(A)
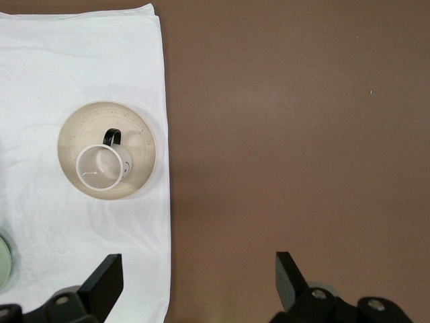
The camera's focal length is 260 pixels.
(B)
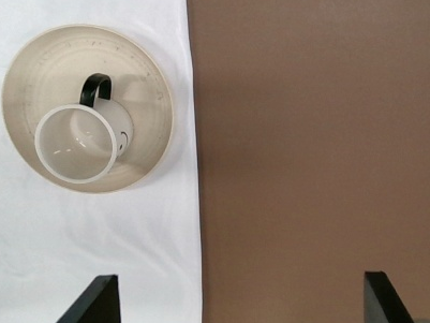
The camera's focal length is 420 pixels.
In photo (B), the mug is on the left.
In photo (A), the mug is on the left.
